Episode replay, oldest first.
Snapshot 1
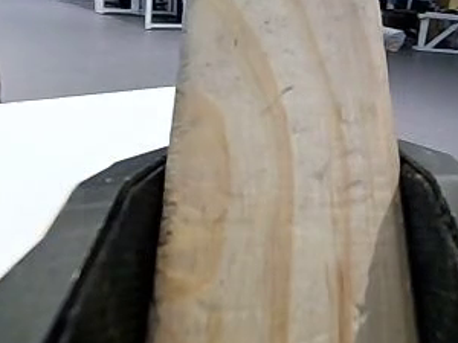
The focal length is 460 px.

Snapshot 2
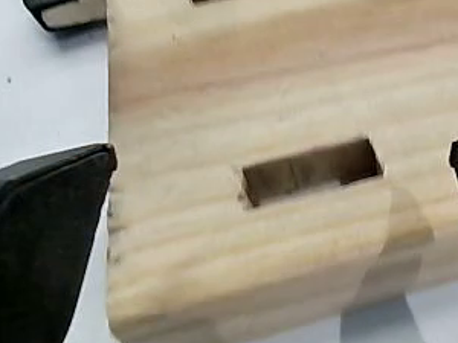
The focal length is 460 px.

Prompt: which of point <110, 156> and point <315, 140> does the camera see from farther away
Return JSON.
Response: {"answer": "point <315, 140>"}

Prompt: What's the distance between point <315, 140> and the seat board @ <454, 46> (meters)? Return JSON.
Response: {"answer_m": 0.06}

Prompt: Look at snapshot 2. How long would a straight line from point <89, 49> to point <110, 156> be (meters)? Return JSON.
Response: {"answer_m": 0.14}

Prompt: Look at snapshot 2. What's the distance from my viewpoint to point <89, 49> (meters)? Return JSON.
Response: {"answer_m": 0.22}

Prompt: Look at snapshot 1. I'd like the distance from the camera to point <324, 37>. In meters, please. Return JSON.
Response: {"answer_m": 0.08}

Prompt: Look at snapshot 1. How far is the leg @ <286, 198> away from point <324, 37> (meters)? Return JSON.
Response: {"answer_m": 0.03}

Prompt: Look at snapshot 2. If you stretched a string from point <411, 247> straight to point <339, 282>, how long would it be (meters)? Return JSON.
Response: {"answer_m": 0.02}

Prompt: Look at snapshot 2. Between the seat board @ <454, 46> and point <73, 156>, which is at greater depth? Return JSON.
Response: {"answer": "seat board @ <454, 46>"}

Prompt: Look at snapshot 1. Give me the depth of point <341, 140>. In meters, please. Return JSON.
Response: {"answer_m": 0.08}

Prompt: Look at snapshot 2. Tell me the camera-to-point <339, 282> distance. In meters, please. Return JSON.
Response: {"answer_m": 0.11}

